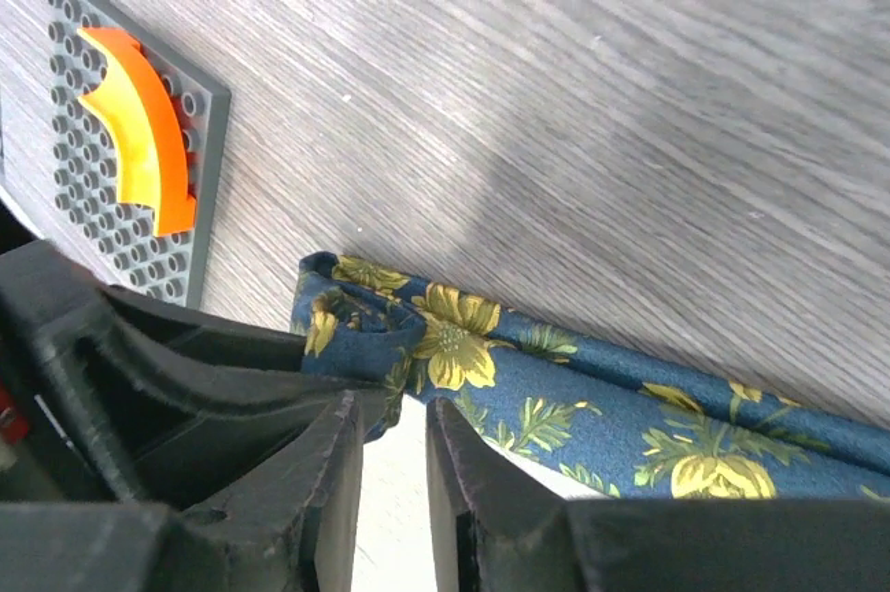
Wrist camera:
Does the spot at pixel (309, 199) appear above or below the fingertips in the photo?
Above.
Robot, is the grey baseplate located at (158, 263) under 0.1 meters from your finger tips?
Nope.
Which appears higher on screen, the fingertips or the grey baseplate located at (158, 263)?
The grey baseplate located at (158, 263).
